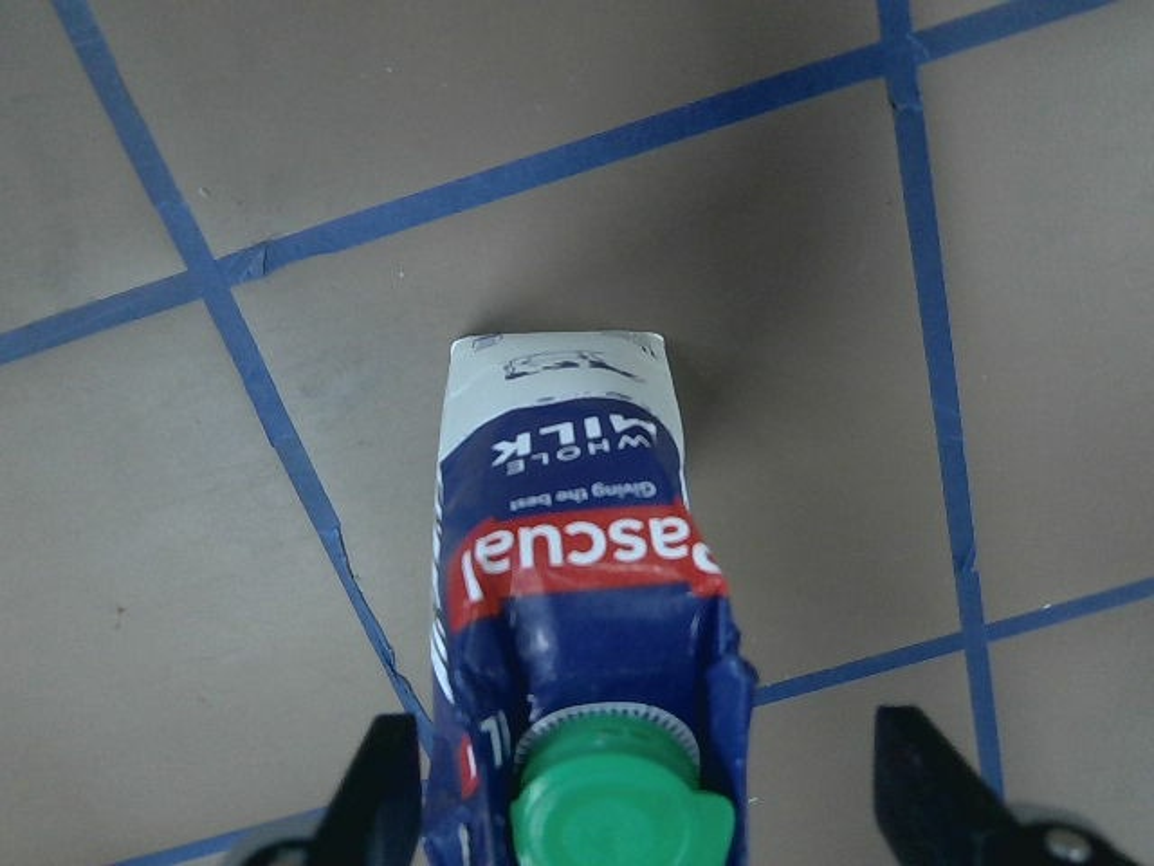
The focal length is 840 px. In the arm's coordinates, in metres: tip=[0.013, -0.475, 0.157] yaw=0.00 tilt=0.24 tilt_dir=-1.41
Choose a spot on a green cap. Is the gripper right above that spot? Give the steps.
Green cap: at (606, 798)
Where the gripper would land: (642, 735)
Error right in the image ≈ -0.009 m
Error up in the image ≈ 0.013 m (measured parallel to the ground, though from here the point appears below the landing spot)
Image right, in the arm's axes = (cos(yaw), sin(yaw)) = (cos(0.00), sin(0.00)) = (1.000, 0.000)
Image up, in the arm's axes = (-sin(yaw), cos(yaw)) = (0.000, 1.000)
Move = error right × image right + error up × image up = -0.009 × (1.000, 0.000) + 0.013 × (0.000, 1.000) = (-0.009, 0.013) m
New position = tip + move = (0.013, -0.475) + (-0.009, 0.013) = (0.004, -0.462) m
Distance to move = √((-0.009)² + 0.013²) = 0.016 m
Lined up (within 0.02 m)? 0.016 < 0.02, so yes
